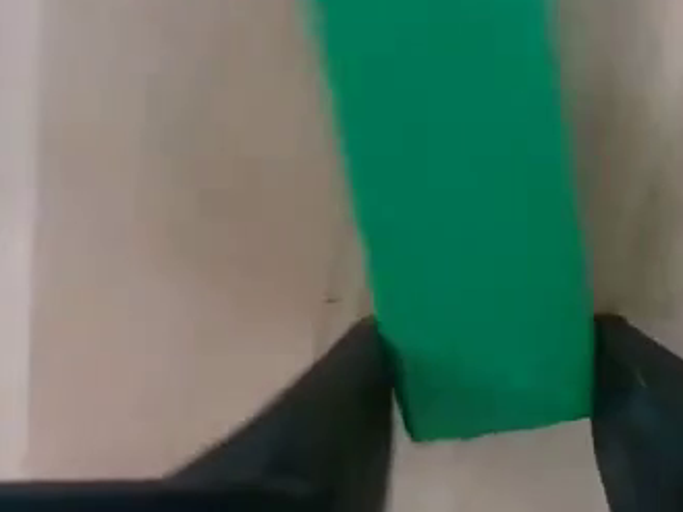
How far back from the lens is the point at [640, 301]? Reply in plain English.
The point at [640, 301] is at a depth of 9.4 centimeters.
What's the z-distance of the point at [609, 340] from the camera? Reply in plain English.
The camera's distance to the point at [609, 340] comes out to 9.0 centimeters.
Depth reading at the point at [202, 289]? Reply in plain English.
Looking through the camera, the point at [202, 289] is about 10.4 centimeters away.
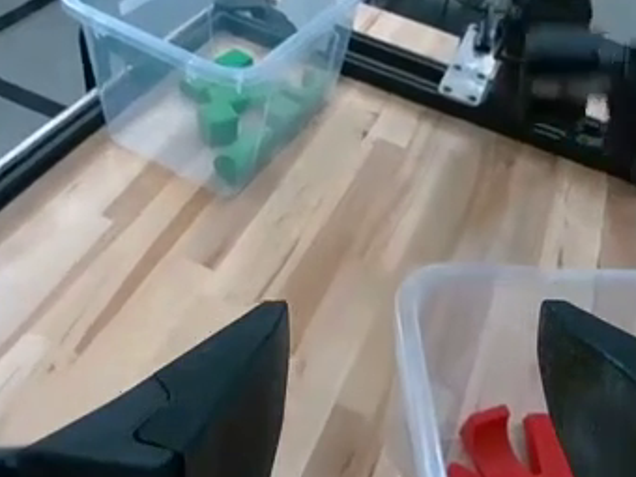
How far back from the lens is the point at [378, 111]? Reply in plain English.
The point at [378, 111] is at a depth of 68.8 centimeters.
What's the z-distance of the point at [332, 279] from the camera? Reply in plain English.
The camera's distance to the point at [332, 279] comes out to 51.9 centimeters.
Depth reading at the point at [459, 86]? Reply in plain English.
Looking through the camera, the point at [459, 86] is about 70.3 centimeters away.
